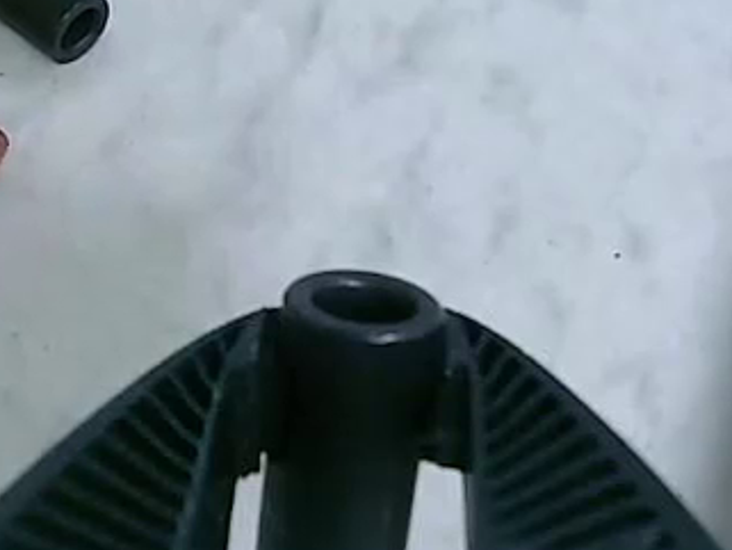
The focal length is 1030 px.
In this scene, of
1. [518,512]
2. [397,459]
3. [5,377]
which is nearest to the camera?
[518,512]

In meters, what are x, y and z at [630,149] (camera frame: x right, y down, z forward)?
(0.061, -0.029, 0.235)

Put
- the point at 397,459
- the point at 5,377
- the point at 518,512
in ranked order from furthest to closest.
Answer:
the point at 5,377 > the point at 397,459 > the point at 518,512

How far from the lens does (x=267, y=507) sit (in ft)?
0.45

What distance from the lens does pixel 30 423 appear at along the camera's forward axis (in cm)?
21.2

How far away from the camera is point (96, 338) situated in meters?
0.22

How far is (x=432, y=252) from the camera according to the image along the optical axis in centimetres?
22.6

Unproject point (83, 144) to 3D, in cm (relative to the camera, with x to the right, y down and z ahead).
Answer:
(-6.3, -2.9, 23.1)

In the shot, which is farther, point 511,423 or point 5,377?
point 5,377

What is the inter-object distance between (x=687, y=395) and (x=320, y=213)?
88mm

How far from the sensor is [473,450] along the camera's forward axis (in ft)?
0.35

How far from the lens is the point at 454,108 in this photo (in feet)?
0.78

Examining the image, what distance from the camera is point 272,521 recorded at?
5.31 inches

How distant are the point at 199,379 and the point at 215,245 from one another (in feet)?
0.36

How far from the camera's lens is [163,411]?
0.11m

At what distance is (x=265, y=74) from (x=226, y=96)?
0.42 inches

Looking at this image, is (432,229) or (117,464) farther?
(432,229)

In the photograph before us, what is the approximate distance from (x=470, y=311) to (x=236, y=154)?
64 millimetres

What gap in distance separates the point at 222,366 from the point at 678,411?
127mm

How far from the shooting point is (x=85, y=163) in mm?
230

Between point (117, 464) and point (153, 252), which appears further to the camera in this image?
point (153, 252)

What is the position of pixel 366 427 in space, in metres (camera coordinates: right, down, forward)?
(0.000, 0.018, 0.123)

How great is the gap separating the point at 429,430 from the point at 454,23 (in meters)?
0.14
